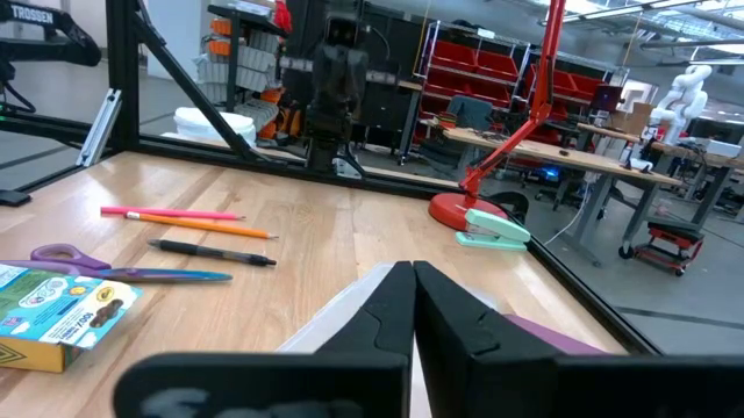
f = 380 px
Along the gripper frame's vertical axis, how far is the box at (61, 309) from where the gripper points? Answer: Down 105 mm
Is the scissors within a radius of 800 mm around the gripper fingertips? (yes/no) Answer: Yes
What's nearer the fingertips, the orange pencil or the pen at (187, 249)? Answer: The pen
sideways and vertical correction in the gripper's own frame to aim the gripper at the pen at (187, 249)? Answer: Left 217 mm, down 129 mm
